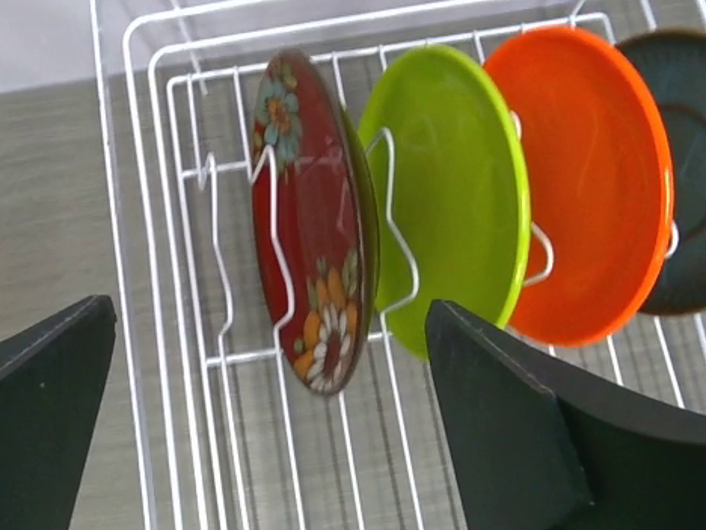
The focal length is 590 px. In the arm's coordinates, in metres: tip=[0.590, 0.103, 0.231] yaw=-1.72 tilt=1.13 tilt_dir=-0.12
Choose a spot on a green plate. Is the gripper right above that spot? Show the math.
Green plate: pixel (460, 192)
Spot straight below the gripper: (288, 349)
Offset right in the image ≈ 0.080 m
Offset up in the image ≈ 0.068 m
Image right, in the arm's axes = (cos(yaw), sin(yaw)) = (cos(-1.72), sin(-1.72)) = (-0.149, -0.989)
Image up, in the arm's axes = (-sin(yaw), cos(yaw)) = (0.989, -0.149)
Move = offset right · image right + offset up · image up = 0.080 · (-0.149, -0.989) + 0.068 · (0.989, -0.149) = (0.055, -0.089) m
Target = tip + move = (0.590, 0.103) + (0.055, -0.089) = (0.645, 0.014) m
Length of the move = √(0.055² + (-0.089)²) = 0.105 m
Lined up (within 0.02 m)? 0.105 ≥ 0.02, so no
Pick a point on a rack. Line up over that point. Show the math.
Rack: pixel (282, 494)
Spot straight below the gripper: (288, 349)
Offset right in the image ≈ -0.005 m
Offset up in the image ≈ -0.077 m
Image right, in the arm's axes = (cos(yaw), sin(yaw)) = (cos(-1.72), sin(-1.72)) = (-0.149, -0.989)
Image up, in the arm's axes = (-sin(yaw), cos(yaw)) = (0.989, -0.149)
Move = offset right · image right + offset up · image up = -0.005 · (-0.149, -0.989) + (-0.077) · (0.989, -0.149) = (-0.075, 0.016) m
Target = tip + move = (0.590, 0.103) + (-0.075, 0.016) = (0.515, 0.119) m
Length of the move = √((-0.075)² + 0.016²) = 0.077 m
Lined up before moving (within 0.02 m)? 0.077 ≥ 0.02, so no
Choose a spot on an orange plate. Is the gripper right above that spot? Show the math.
Orange plate: pixel (595, 139)
Spot straight below the gripper: (288, 349)
Offset right in the image ≈ 0.133 m
Offset up in the image ≈ 0.084 m
Image right, in the arm's axes = (cos(yaw), sin(yaw)) = (cos(-1.72), sin(-1.72)) = (-0.149, -0.989)
Image up, in the arm's axes = (-sin(yaw), cos(yaw)) = (0.989, -0.149)
Move = offset right · image right + offset up · image up = 0.133 · (-0.149, -0.989) + 0.084 · (0.989, -0.149) = (0.063, -0.144) m
Target = tip + move = (0.590, 0.103) + (0.063, -0.144) = (0.653, -0.041) m
Length of the move = √(0.063² + (-0.144)²) = 0.157 m
Lined up (within 0.02 m)? 0.157 ≥ 0.02, so no
